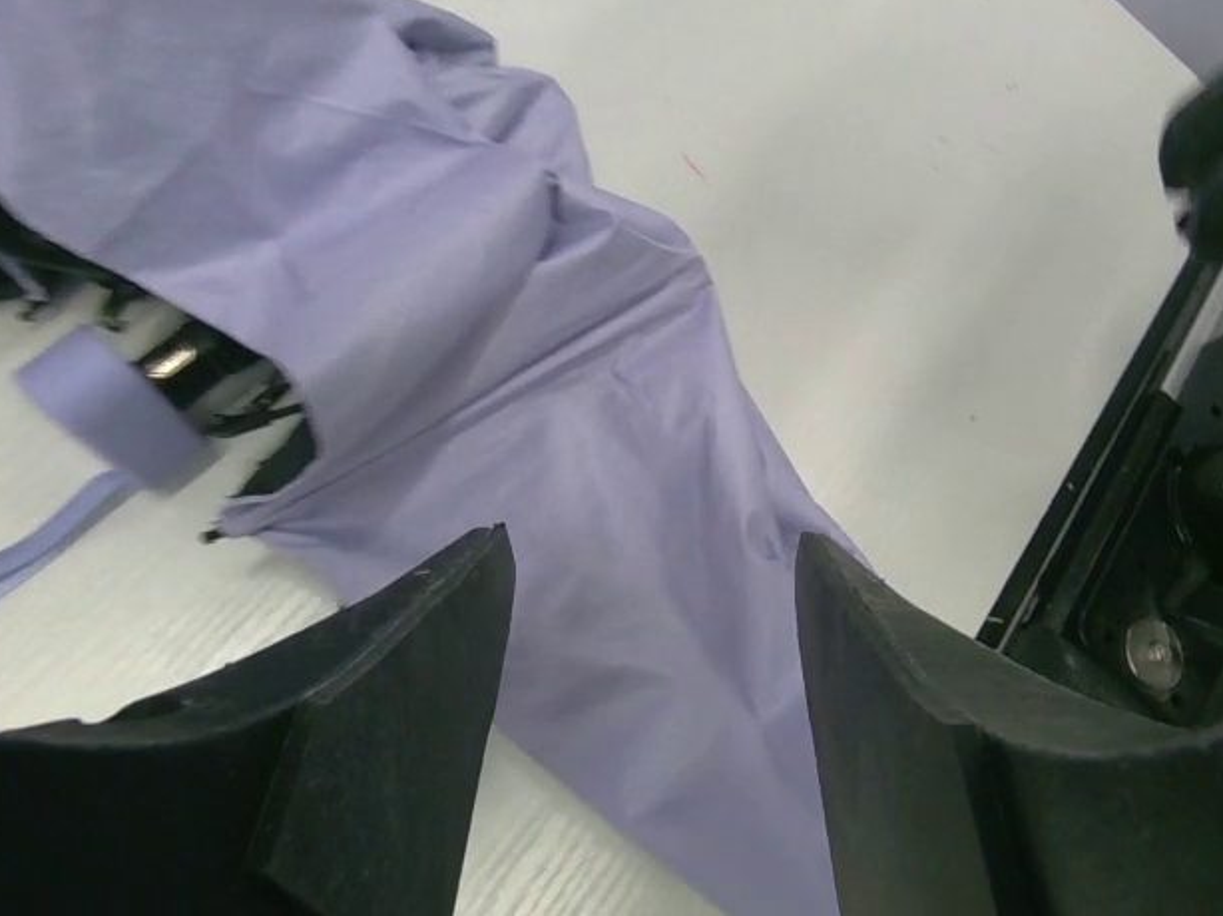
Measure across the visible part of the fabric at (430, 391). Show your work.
True size: about 13.6 cm
Endpoints: (260, 538), (642, 209)
Size in the image = sqrt((642 - 260)^2 + (538 - 209)^2) = 504 px
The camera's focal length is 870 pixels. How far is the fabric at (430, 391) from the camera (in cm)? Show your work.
Distance from the camera = focal length * true size / size in the image = 870 * 13.6 / 504 = 23.5 cm
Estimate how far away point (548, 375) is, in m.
0.237
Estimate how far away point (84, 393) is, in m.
0.225
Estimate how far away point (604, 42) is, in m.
0.376
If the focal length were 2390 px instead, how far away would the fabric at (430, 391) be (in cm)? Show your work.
Distance from the camera = focal length * true size / size in the image = 2390 * 13.6 / 504 = 64.5 cm
